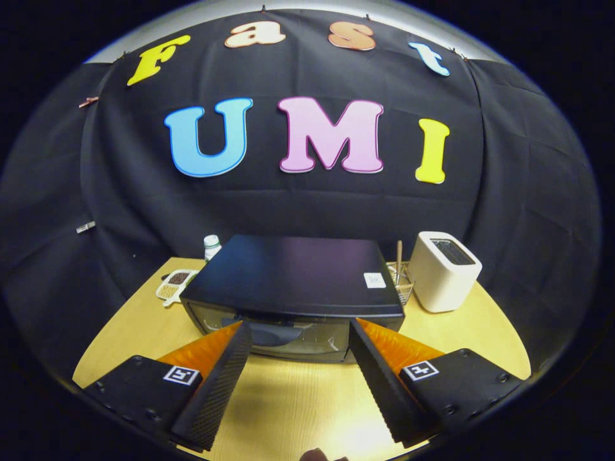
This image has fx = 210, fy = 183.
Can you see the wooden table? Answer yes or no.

Yes.

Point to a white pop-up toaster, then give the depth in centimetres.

(444, 269), 38 cm

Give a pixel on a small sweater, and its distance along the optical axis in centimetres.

Small sweater not found.

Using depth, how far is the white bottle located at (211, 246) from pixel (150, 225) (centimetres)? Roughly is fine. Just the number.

52

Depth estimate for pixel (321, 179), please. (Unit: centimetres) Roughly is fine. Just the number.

76

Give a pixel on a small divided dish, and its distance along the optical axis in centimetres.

(177, 283), 53 cm

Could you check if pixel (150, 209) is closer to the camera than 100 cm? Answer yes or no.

Yes.

